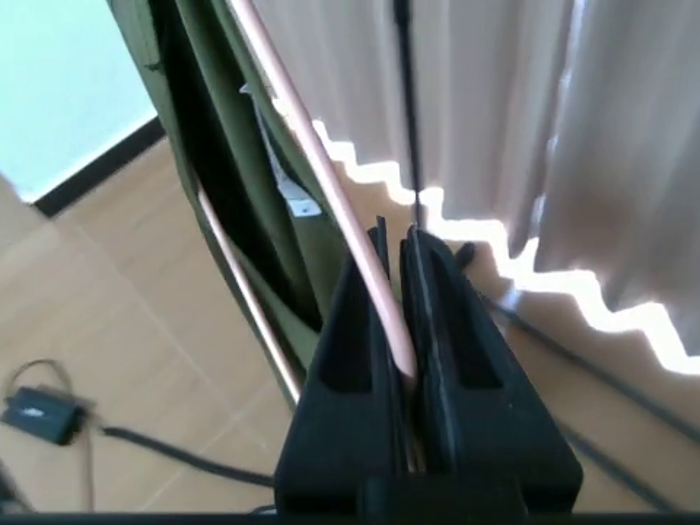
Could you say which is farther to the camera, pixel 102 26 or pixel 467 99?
pixel 102 26

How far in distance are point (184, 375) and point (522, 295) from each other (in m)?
0.883

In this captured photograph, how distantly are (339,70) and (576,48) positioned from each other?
601mm

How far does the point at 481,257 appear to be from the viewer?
4.020 ft

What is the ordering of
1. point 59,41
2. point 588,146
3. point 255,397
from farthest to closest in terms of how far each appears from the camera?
point 59,41 → point 255,397 → point 588,146

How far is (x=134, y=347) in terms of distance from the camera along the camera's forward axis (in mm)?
1307

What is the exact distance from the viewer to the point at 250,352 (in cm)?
122.1

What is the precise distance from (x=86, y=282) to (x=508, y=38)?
1.353 meters

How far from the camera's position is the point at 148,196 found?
159.0cm

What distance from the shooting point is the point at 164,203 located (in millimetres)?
1554

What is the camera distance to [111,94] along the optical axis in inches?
69.85

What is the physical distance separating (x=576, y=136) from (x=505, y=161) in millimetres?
186

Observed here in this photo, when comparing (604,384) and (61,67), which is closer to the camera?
(604,384)

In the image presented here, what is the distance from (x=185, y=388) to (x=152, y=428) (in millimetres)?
120

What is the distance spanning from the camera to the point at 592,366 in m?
1.027

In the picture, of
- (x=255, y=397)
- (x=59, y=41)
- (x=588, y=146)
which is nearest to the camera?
(x=588, y=146)

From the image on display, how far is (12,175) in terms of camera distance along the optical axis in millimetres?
1673

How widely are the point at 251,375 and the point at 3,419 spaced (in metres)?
0.673

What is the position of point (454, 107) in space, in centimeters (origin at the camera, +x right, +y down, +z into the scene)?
(22.6, -33.6, 101.2)

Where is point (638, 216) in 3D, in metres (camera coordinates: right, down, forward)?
(0.580, -0.092, 0.926)

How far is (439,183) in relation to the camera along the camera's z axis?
1.293 m

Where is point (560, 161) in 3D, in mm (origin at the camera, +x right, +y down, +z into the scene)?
(423, -203, 931)
